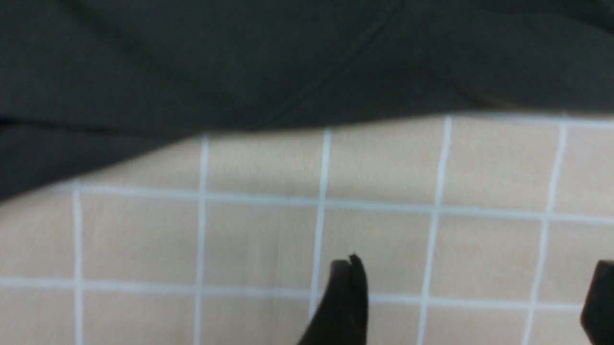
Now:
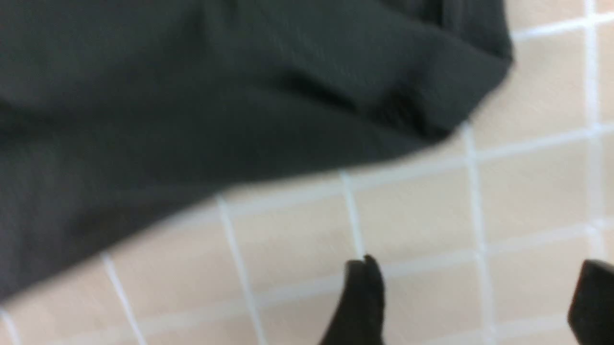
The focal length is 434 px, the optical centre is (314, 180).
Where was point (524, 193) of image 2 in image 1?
out of view
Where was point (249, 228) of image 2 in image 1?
[412, 159]
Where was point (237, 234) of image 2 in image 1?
[400, 162]
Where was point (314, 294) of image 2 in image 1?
[448, 247]
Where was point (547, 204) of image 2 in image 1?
out of view
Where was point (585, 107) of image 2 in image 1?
out of view
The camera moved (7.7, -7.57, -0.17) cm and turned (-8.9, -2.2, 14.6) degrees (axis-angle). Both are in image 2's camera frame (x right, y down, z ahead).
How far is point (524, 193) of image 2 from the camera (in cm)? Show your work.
Same point in image 1: out of view, so can't triangulate
Depth ≈ 20.0 cm
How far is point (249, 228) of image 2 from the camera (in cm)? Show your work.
Same point in image 1: (412, 159)
Lens distortion: small
Corrected for the turn = (412, 159) rotated by (8.9, 2.2, -14.6) degrees = (415, 63)
Disparity in x = 415 - 249 = 166 px
Pixels from centre = 415 - 314 = 101 px
Depth = (focal length * move right - pixels from centre * move ahead) / disparity = (434 * 7.7 - 101 * (-0.17)) / 166 = (3341.8 - (-17.17)) / 166 = 3358.97 / 166 = 20.2 cm
